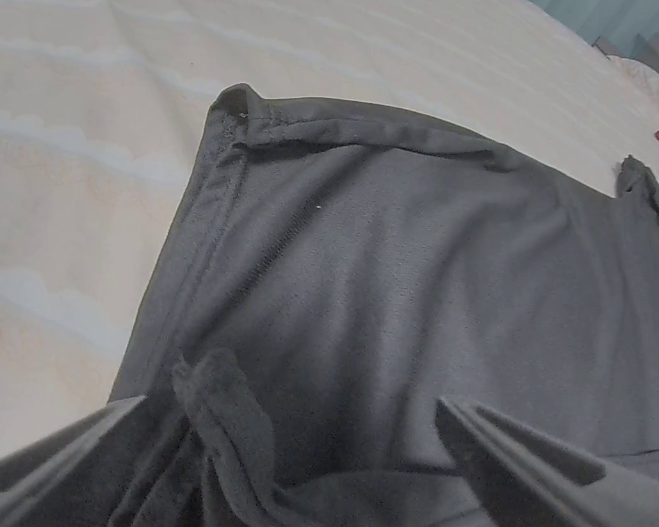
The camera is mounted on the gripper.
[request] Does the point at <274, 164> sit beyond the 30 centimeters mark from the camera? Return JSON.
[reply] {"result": false}
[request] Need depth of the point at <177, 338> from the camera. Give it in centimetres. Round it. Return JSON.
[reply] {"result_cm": 11}
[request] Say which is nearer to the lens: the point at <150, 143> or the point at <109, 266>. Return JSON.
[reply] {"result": "point at <109, 266>"}
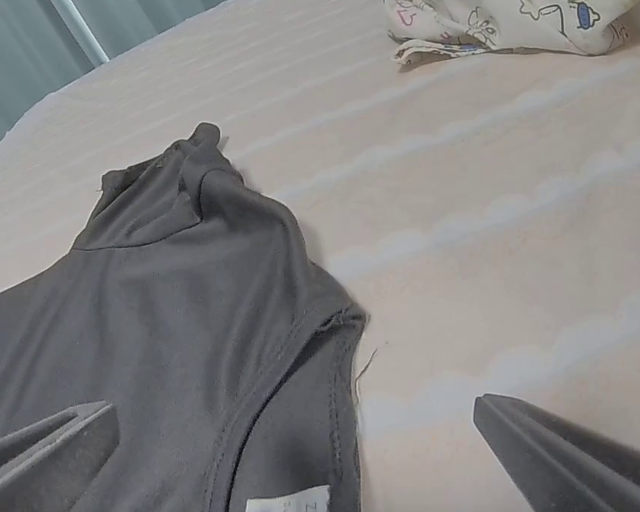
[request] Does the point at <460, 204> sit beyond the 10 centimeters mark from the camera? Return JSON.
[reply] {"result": true}
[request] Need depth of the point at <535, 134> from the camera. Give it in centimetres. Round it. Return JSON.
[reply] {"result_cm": 21}
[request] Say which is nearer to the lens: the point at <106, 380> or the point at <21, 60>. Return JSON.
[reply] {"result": "point at <106, 380>"}
